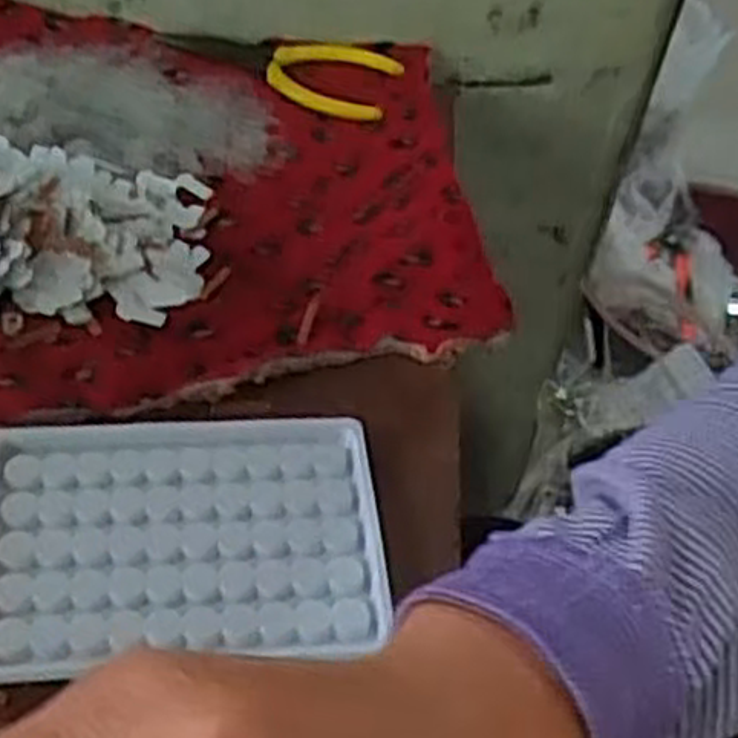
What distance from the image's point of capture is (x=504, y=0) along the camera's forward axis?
583mm

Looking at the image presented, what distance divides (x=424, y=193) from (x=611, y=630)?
29.3 centimetres

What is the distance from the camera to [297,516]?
38.6 cm

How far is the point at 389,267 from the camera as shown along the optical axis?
474 mm

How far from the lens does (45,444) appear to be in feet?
1.292

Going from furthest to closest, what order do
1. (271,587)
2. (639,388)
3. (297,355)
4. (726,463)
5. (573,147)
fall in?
(639,388)
(573,147)
(297,355)
(271,587)
(726,463)

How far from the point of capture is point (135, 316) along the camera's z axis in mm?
447

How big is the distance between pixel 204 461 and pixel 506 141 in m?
0.322

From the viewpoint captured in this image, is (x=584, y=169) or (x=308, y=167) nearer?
(x=308, y=167)

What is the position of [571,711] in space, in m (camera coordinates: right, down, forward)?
(0.044, 0.074, 0.248)

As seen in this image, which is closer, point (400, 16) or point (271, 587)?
point (271, 587)

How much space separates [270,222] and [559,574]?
268 mm

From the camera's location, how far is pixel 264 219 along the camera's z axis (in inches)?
19.50

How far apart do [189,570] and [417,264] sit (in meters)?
0.173

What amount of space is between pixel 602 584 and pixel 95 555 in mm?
176

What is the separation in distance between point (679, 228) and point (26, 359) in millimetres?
1329

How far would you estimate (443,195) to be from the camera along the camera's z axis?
51.6cm

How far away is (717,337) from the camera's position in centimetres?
159.1

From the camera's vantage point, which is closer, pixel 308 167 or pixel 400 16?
pixel 308 167

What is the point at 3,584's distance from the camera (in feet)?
1.170

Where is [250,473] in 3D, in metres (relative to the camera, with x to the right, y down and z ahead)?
(-0.041, 0.037, 0.395)

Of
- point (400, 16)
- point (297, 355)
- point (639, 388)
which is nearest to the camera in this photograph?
point (297, 355)

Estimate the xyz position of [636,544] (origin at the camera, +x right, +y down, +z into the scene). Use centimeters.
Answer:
(6.6, 4.3, 28.2)
